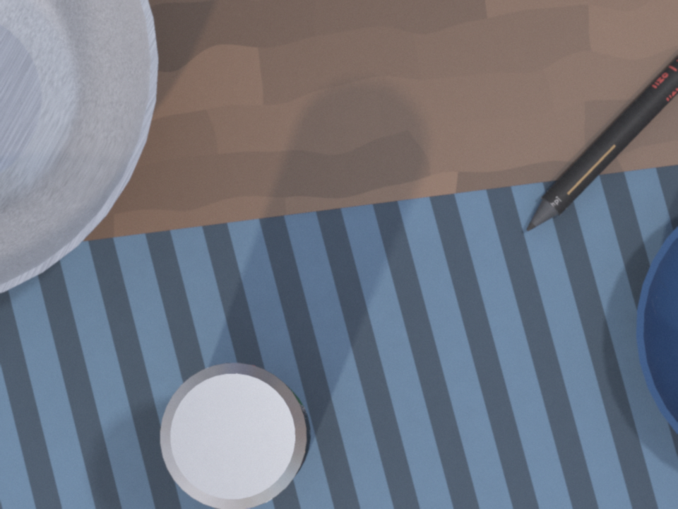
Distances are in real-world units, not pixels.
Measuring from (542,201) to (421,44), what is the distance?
0.087m

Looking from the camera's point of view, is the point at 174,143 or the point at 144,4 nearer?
the point at 144,4

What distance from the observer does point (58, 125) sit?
80.6 cm

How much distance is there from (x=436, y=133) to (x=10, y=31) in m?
0.191

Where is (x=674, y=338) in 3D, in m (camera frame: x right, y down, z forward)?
(0.144, 0.036, 0.796)

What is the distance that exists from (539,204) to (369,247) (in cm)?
7.6

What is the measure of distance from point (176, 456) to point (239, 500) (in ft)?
0.091

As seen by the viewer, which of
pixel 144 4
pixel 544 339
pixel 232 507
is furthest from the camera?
pixel 544 339

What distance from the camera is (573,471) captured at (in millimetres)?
800

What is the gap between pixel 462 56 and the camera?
2.678 feet

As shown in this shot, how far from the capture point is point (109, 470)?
2.624 ft

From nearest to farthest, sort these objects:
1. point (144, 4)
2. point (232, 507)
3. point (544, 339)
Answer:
point (232, 507) < point (144, 4) < point (544, 339)

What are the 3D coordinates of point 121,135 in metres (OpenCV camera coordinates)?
(-0.091, -0.050, 0.776)

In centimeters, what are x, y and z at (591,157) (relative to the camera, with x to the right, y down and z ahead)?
(10.9, -4.2, 80.1)

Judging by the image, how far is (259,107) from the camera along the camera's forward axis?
2.670ft

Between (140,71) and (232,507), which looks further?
(140,71)

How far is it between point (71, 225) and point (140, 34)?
0.274ft

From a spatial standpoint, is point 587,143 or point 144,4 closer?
point 144,4

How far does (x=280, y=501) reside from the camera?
799 millimetres

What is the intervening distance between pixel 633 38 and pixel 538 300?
12.3cm

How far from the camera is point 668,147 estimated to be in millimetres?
813

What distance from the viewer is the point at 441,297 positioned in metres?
0.807

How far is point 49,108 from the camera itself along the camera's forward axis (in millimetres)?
808
